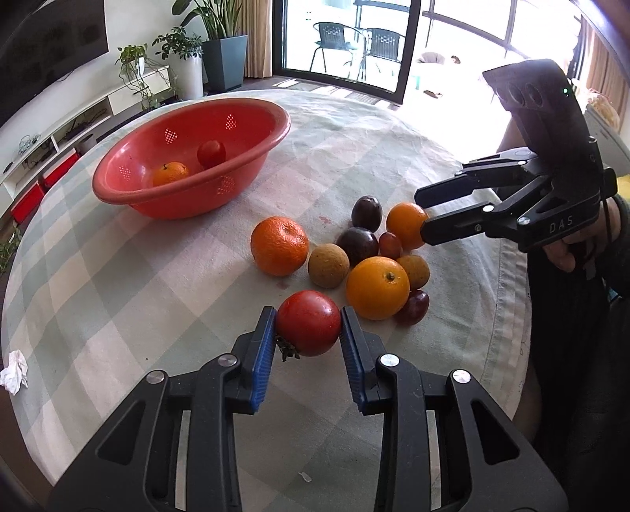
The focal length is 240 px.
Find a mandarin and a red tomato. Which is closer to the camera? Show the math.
Mandarin: at (169, 174), depth ≈ 19.2 cm
Red tomato: at (309, 327), depth ≈ 10.0 cm
Compare the depths: 10.0 < 19.2
Closer: red tomato
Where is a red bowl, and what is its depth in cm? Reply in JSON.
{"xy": [252, 173], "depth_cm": 19.1}
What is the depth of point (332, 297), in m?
0.158
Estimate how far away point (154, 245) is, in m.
0.177
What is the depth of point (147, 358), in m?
0.122
